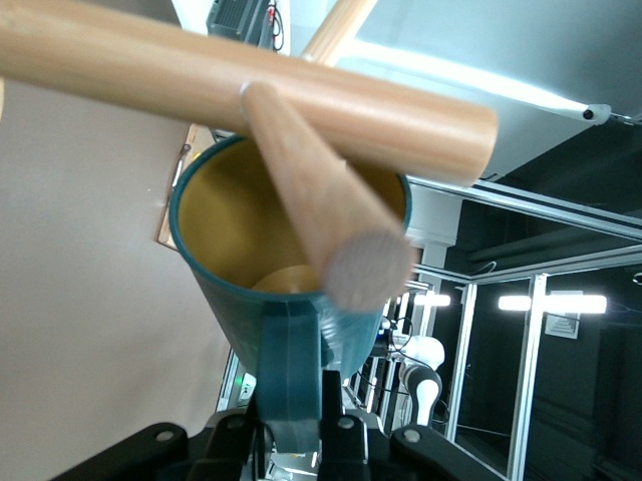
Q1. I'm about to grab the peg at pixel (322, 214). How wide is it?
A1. 1.6 centimeters

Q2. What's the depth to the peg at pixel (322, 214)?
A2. 7.1 centimeters

